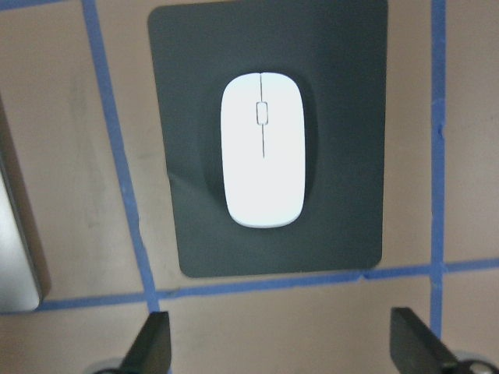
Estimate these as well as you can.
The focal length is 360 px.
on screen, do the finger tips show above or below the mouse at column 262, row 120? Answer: Below.
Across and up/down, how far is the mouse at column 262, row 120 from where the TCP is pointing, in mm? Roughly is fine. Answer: Left by 5 mm, up by 96 mm.
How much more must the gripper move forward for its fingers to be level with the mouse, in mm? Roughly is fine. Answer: 96 mm.
